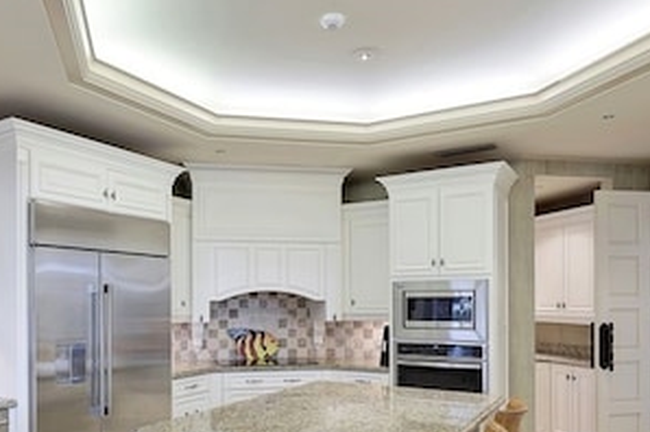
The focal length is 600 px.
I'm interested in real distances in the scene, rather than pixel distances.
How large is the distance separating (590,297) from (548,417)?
1187 millimetres

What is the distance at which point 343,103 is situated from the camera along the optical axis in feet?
13.9

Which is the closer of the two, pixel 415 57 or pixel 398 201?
pixel 415 57

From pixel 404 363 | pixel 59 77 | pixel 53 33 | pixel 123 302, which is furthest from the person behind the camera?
pixel 404 363

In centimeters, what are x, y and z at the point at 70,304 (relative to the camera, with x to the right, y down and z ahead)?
(-149, 52, 332)

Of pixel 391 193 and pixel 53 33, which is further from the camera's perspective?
pixel 391 193

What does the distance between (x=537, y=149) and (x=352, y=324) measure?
2086 mm

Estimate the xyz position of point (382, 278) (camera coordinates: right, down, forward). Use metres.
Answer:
(0.46, 0.55, 5.09)

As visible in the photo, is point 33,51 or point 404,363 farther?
point 404,363

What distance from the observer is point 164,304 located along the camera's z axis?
4009mm

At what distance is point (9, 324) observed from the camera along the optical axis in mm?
3094

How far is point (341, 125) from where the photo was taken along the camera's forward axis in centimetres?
435

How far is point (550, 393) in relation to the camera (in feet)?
19.1

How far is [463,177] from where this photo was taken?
15.3 ft

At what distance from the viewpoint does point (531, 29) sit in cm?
326

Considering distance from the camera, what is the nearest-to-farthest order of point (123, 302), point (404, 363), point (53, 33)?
point (53, 33), point (123, 302), point (404, 363)

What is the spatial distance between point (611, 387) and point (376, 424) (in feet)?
10.2

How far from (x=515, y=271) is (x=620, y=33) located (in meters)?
2.19

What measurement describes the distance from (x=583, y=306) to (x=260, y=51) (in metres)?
4.04

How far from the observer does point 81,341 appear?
3363 mm

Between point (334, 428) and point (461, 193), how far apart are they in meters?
2.68

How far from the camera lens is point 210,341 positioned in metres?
5.14

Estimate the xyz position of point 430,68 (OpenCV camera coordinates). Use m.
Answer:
(0.58, -0.81, 3.72)
